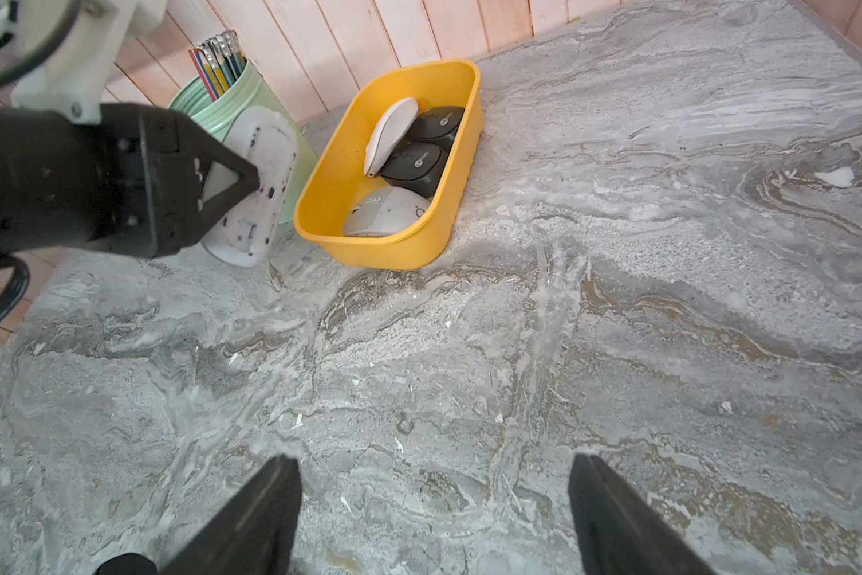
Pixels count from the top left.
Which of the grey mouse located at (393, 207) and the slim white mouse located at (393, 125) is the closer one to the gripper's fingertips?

The grey mouse

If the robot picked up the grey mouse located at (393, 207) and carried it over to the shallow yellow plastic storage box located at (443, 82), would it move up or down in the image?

Up

